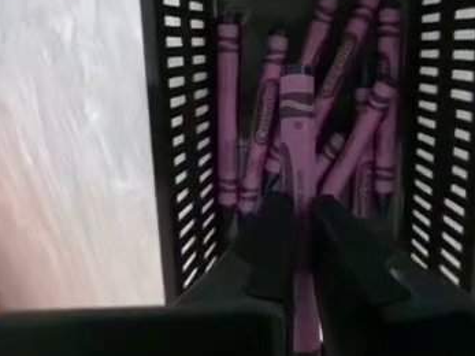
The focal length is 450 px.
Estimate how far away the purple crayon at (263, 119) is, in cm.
19.1
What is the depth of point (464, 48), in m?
0.150
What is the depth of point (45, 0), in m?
0.194
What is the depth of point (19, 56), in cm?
20.0
